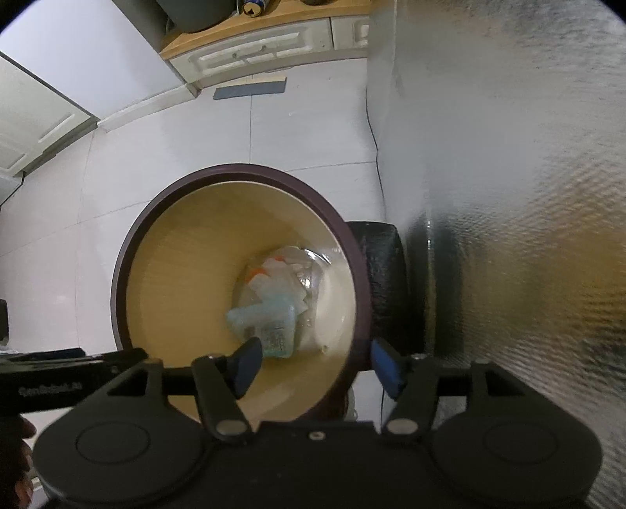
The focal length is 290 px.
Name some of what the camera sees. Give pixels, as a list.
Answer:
- packet [266,325]
- thin black cable [376,150]

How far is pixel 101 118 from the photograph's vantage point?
80.1 centimetres

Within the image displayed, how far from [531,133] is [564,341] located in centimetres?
10.0

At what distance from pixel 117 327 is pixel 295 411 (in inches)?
7.51

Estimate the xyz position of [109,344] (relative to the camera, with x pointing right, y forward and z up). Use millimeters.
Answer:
(-740, 813, -256)

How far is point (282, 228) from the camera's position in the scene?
38.1 centimetres

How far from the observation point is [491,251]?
0.572 feet

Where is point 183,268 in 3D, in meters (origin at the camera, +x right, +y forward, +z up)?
(-0.164, 0.326, 0.004)

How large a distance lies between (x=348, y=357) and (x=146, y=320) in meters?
0.216

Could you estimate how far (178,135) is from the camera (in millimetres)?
828

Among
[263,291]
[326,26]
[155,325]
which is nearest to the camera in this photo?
[155,325]

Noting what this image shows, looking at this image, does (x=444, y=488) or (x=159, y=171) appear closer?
(x=444, y=488)

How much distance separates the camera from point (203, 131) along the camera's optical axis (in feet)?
2.671

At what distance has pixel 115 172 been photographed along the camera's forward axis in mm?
859

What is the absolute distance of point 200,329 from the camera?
1.188 feet

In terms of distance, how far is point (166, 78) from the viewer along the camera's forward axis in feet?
2.319

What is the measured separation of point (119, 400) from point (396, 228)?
54.4cm

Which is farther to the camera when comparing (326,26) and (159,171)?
(159,171)
